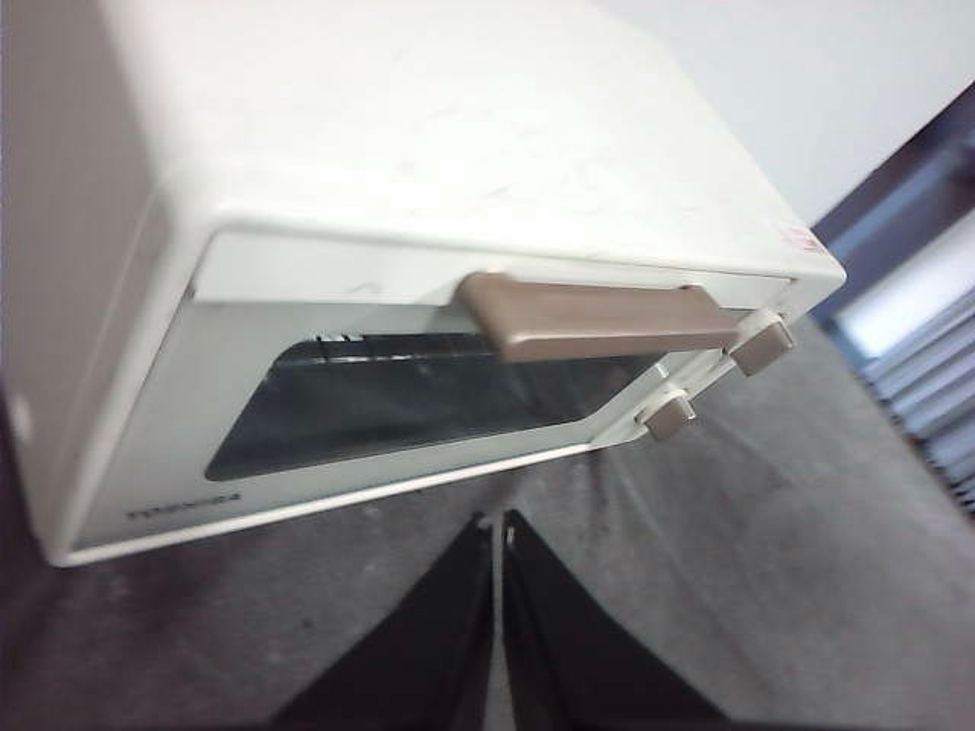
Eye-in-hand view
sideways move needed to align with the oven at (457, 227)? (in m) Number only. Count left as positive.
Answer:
0.011
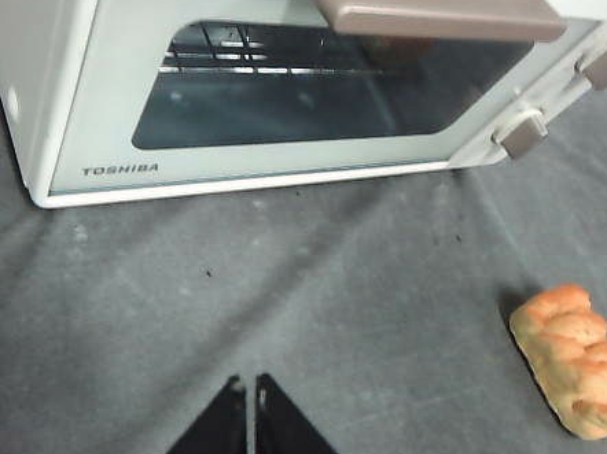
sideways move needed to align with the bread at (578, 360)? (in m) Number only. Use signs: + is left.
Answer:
-0.212
